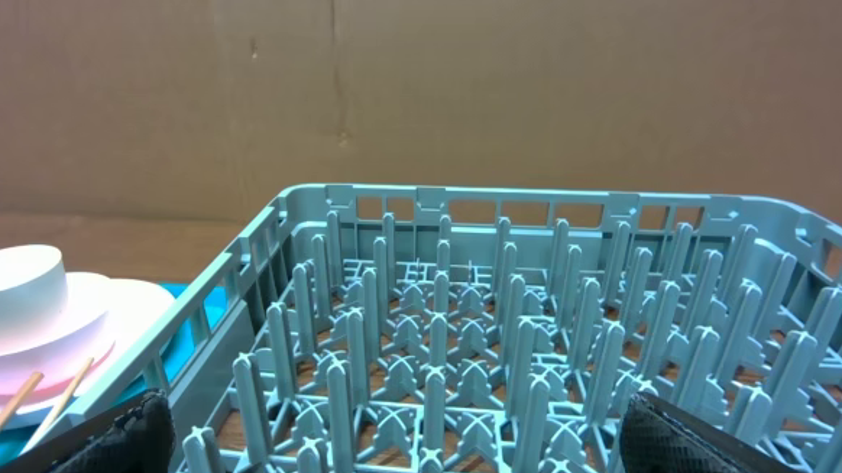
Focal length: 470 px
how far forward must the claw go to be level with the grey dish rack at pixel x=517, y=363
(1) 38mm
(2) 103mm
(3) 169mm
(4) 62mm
(3)
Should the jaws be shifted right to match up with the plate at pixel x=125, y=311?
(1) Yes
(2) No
(2)
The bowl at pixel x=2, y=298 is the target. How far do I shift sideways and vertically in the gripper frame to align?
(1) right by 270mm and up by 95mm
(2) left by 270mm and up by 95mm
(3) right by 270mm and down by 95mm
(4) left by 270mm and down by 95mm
(4)
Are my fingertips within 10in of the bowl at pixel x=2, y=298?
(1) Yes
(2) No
(2)
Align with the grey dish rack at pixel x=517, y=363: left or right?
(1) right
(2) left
(1)
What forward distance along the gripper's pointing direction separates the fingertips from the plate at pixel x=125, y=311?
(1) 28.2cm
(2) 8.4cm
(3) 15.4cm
(1)
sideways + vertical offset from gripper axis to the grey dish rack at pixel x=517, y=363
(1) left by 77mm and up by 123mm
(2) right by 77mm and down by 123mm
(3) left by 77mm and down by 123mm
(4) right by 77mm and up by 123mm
(2)
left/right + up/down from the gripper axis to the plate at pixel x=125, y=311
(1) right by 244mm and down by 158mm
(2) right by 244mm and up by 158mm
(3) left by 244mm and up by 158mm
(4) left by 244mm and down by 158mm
(4)
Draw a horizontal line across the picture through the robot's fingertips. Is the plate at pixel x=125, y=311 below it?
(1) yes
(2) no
(2)
